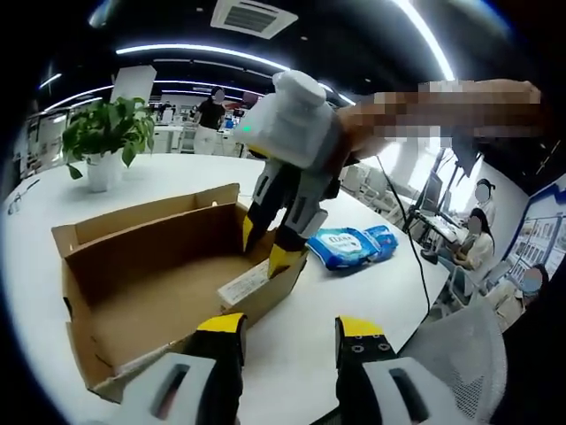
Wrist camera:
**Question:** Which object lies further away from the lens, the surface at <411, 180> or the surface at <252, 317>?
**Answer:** That would be the surface at <411, 180>.

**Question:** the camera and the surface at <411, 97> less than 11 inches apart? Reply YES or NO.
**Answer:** YES

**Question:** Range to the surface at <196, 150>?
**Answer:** Somewhere near 93.5 inches.

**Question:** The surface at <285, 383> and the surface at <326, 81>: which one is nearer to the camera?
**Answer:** The surface at <285, 383>.

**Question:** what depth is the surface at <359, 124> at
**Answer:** 5.6 inches from the camera.

